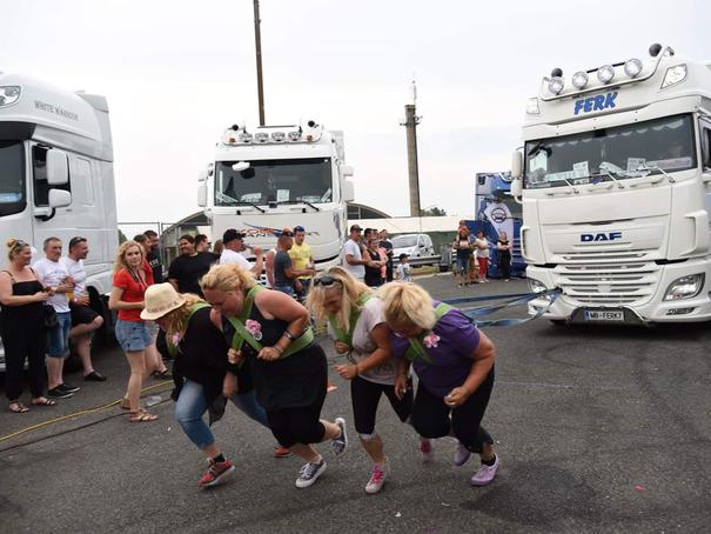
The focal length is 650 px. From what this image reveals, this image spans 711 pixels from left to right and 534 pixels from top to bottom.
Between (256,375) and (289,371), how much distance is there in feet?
0.76

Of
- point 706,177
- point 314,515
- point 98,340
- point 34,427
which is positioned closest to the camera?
point 314,515

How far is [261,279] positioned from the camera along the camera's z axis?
36.5ft

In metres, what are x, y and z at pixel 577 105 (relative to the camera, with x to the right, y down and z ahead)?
(3.06, -2.23, 8.84)

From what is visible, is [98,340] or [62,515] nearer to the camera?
[62,515]

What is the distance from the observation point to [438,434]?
13.1ft

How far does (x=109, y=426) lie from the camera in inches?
235

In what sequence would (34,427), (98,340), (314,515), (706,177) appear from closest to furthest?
(314,515) < (34,427) < (706,177) < (98,340)

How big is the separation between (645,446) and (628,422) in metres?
0.58

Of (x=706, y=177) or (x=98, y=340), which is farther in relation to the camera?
(x=98, y=340)

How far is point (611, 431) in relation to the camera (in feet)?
16.5

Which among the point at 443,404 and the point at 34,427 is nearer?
the point at 443,404

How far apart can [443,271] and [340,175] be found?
14.2 m

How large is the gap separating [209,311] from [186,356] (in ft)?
1.10

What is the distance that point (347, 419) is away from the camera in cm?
575

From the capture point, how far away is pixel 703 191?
314 inches

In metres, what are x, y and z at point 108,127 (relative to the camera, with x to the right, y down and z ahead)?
(-3.75, -2.12, 9.93)

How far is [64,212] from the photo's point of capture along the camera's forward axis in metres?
8.07

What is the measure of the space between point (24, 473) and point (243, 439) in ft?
5.35

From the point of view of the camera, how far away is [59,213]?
7.94 metres

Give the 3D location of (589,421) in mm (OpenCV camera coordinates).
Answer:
(1931, 1276, 5290)

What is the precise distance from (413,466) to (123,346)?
3211 mm

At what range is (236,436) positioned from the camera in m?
5.42
